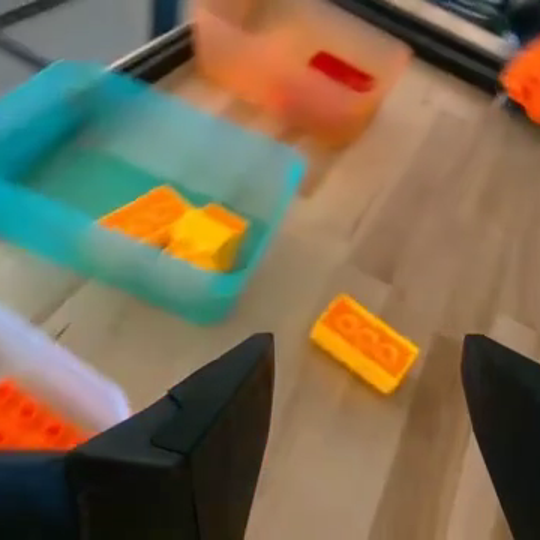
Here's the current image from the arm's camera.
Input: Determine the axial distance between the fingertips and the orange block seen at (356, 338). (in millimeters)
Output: It's 189 mm.
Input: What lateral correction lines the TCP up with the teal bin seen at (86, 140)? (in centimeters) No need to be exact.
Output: 20 cm left to line up with the teal bin seen at (86, 140).
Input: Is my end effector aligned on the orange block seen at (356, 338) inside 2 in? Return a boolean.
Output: False
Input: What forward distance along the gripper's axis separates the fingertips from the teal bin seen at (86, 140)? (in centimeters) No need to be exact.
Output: Roughly 29 cm ahead of the tips.
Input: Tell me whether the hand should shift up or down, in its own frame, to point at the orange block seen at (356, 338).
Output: To aim directly at the orange block seen at (356, 338), the end effector must shift, in its own frame, down.
